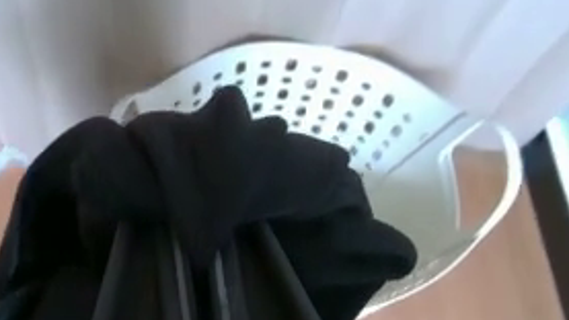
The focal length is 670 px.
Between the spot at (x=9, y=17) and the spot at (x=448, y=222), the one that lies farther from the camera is the spot at (x=448, y=222).
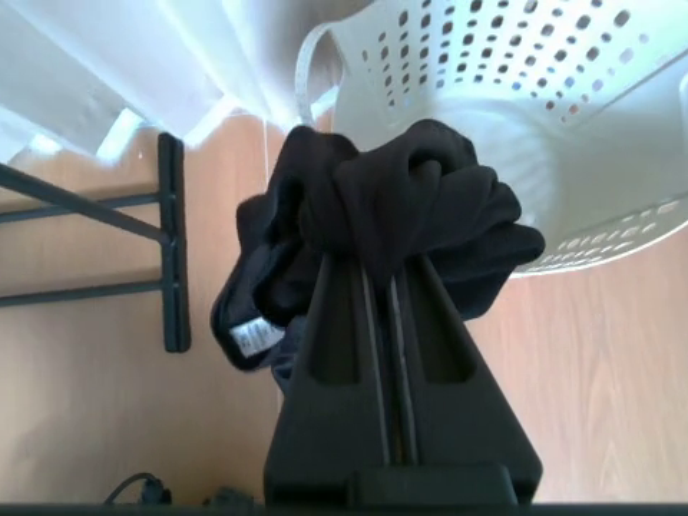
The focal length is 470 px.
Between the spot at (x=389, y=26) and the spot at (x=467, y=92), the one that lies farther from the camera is the spot at (x=467, y=92).
